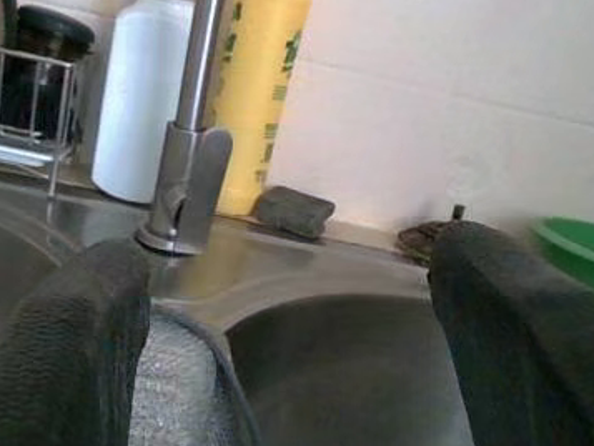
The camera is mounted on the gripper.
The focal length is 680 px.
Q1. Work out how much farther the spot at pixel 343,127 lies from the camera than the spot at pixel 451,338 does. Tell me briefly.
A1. by 395 mm

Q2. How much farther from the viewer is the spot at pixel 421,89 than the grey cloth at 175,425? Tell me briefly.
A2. Approximately 270 mm.

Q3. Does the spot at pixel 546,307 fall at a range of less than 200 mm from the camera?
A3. Yes.

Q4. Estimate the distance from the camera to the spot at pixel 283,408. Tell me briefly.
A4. 365 mm from the camera.

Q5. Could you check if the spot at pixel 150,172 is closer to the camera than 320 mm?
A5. No.

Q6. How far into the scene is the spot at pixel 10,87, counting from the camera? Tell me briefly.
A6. I'd say 396 mm.

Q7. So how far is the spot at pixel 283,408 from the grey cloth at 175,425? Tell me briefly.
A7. It's about 148 mm.

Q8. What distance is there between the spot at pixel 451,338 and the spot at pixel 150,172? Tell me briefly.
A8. About 344 mm apart.

